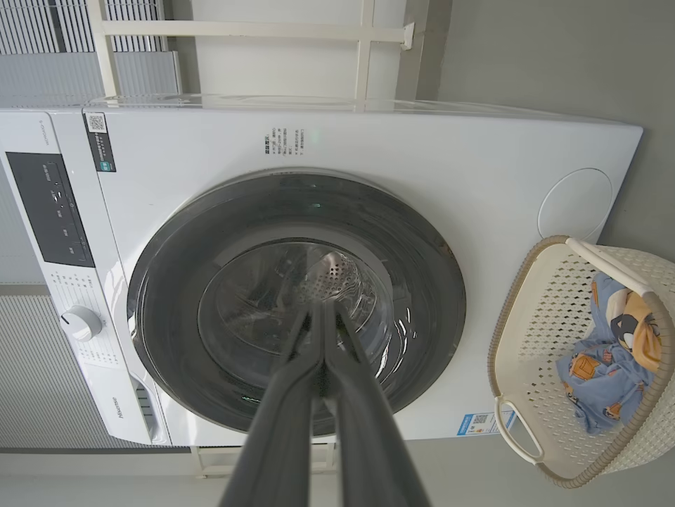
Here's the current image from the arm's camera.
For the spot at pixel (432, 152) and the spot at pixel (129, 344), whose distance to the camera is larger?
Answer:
spot at pixel (129, 344)
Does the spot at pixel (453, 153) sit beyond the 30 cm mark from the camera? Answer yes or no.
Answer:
Yes
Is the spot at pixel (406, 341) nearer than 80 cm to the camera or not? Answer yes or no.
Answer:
Yes
